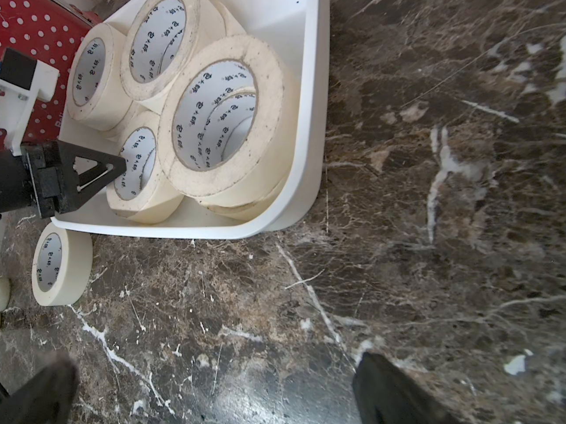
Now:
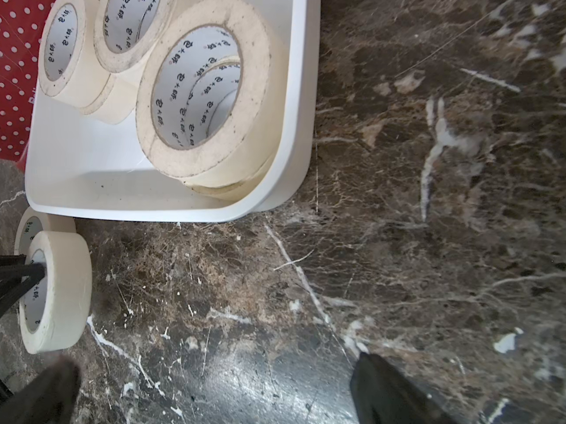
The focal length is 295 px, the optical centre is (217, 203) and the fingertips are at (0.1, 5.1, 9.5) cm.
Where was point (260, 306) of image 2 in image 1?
[271, 325]
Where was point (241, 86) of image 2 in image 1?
[256, 114]
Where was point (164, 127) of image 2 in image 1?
[183, 150]
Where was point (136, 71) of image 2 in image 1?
[159, 99]
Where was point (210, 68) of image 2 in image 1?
[227, 97]
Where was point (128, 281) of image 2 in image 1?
[141, 298]
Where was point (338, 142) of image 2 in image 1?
[347, 167]
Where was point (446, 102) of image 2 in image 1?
[449, 131]
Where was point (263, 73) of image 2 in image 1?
[276, 103]
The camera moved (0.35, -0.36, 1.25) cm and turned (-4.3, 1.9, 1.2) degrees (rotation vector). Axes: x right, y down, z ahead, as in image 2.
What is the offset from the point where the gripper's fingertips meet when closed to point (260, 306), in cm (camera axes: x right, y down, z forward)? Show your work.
In image 1: (271, 325)
Lens distortion: small
Without the rotation = (271, 325) rotated by (4.3, -1.9, -1.2) degrees = (262, 298)
Parallax in y = 298 − 306 = -8 px, too small to triangulate
Depth by eye ≈ 23.6 cm
Right of the camera ≈ 3.4 cm
Down from the camera ≈ 7.7 cm
From the fingertips = (right, down, depth) − fingertips = (3.4, 7.7, 23.6) − (0.1, 5.1, 9.5) = (3.3, 2.6, 14.1) cm
Between the fingers? no
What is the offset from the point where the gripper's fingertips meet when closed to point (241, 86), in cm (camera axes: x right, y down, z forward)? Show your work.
In image 1: (256, 114)
Lens distortion: small
Without the rotation = (256, 114) rotated by (4.3, -1.9, -1.2) degrees = (245, 89)
Parallax in x = 245 − 241 = 4 px, too small to triangulate
Depth by eye ≈ 17.6 cm
Right of the camera ≈ 1.4 cm
Down from the camera ≈ -6.5 cm
From the fingertips = (right, down, depth) − fingertips = (1.4, -6.5, 17.6) − (0.1, 5.1, 9.5) = (1.3, -11.6, 8.1) cm
Between the fingers? no
